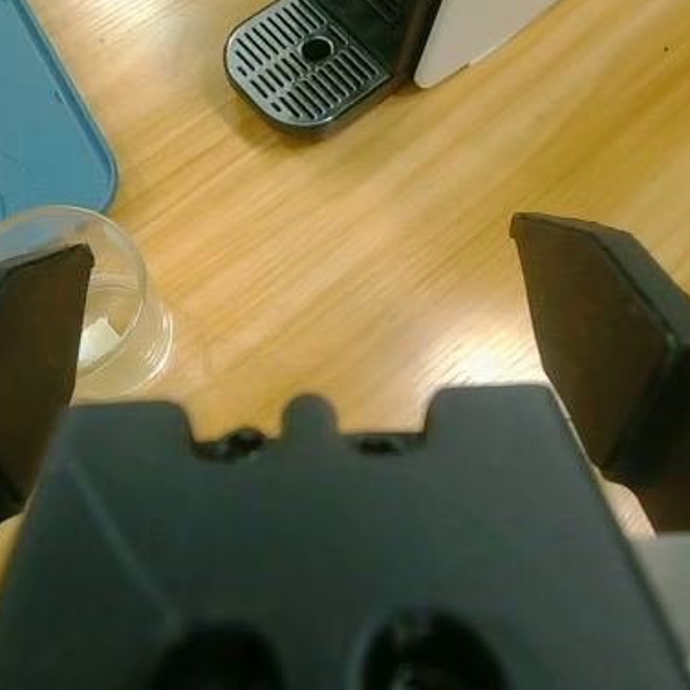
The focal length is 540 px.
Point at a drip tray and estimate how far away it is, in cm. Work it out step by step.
Position in the image: (295, 63)
Opposite edges: (249, 20), (344, 111)
Apparent span = sqrt((344 - 249)^2 + (111 - 20)^2) = 132 px
True span: about 8.1 cm
Depth = focal length * true span / apparent span = 540 * 8.1 / 132 = 33.1 cm
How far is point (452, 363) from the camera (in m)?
0.294
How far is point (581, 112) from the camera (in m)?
0.348
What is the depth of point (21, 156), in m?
0.315
